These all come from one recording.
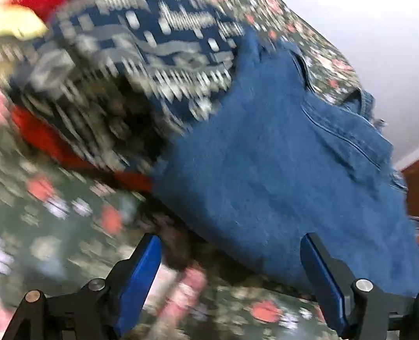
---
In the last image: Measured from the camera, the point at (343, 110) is 249 millimetres away.
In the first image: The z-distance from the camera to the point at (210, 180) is 141 millimetres.
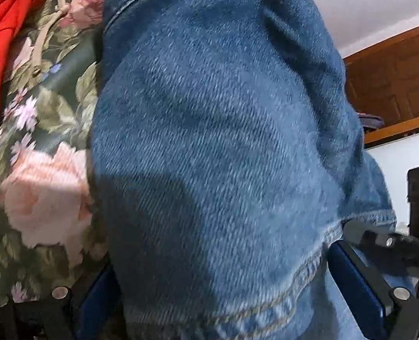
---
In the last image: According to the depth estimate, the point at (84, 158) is 106 millimetres from the camera.
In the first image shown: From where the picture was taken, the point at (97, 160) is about 150 millimetres away.
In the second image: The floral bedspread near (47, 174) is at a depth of 94 millimetres.
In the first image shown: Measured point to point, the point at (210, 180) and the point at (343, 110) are 207 millimetres apart.
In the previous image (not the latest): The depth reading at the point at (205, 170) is 140 millimetres.
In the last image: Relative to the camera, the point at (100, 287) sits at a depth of 77 millimetres.
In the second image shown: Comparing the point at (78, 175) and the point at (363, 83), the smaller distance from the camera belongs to the point at (78, 175).
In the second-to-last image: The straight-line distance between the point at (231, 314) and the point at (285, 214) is 90 millimetres.
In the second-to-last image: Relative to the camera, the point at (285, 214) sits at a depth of 168 millimetres.
